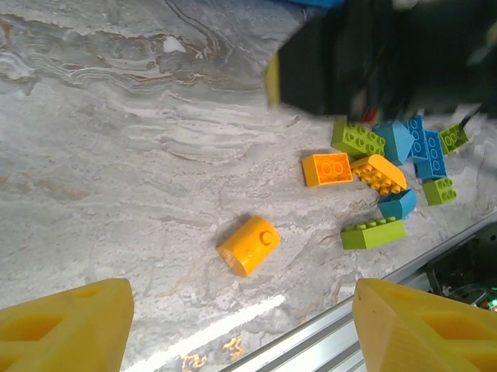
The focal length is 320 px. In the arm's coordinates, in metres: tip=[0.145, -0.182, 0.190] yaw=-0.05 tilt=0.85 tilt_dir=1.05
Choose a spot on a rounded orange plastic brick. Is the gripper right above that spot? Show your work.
Rounded orange plastic brick: at (250, 245)
Spot straight below the gripper: (137, 279)
Offset right in the picture ≈ 0.084 m
Offset up in the picture ≈ 0.026 m
Picture right, in the arm's axes = (cos(yaw), sin(yaw)) = (cos(-0.05), sin(-0.05)) = (0.999, -0.050)
Picture up, in the arm's axes = (-sin(yaw), cos(yaw)) = (0.050, 0.999)
Move = offset right · picture right + offset up · picture up = 0.084 · (0.999, -0.050) + 0.026 · (0.050, 0.999) = (0.085, 0.022) m
Target = tip + move = (0.145, -0.182) + (0.085, 0.022) = (0.230, -0.160) m
Length of the move = √(0.085² + 0.022²) = 0.088 m
Lined up (within 0.02 m)? 0.088 ≥ 0.02, so no
